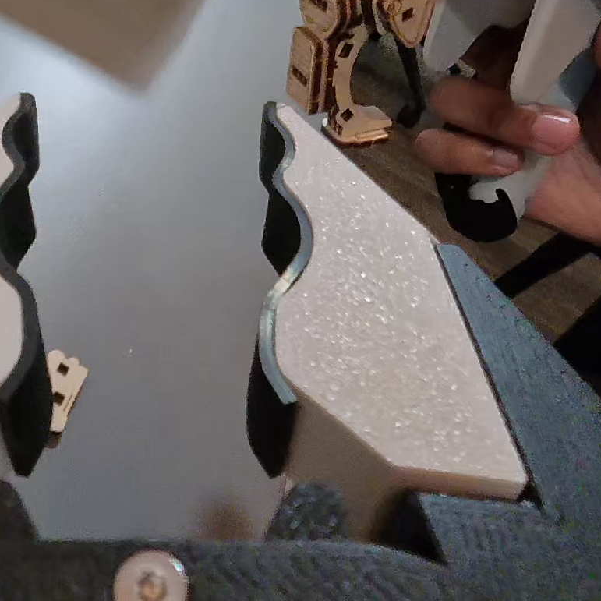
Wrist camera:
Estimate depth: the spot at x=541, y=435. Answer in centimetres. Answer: 7.8 cm
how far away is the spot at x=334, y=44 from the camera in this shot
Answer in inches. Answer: 6.6 in
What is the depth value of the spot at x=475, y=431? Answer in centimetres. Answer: 7.7 cm
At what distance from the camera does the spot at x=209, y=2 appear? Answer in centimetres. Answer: 34.6 cm
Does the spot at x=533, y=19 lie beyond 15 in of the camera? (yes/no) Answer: No
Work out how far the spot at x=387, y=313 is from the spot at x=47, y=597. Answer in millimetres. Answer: 51 mm
